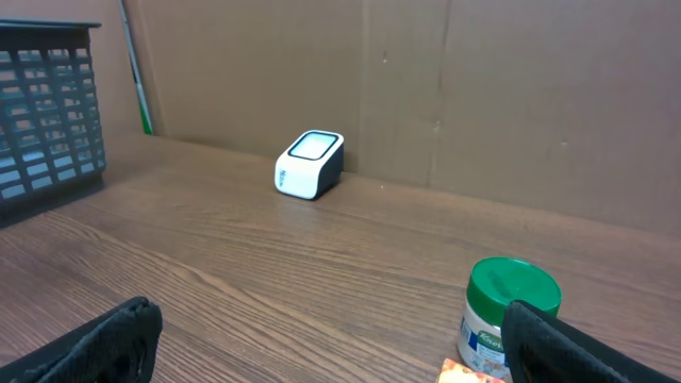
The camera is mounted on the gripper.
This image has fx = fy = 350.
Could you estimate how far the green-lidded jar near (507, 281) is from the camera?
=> 10.7 inches from the camera.
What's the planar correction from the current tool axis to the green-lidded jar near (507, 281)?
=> Go 5.3 inches to the right and 4.3 inches down.
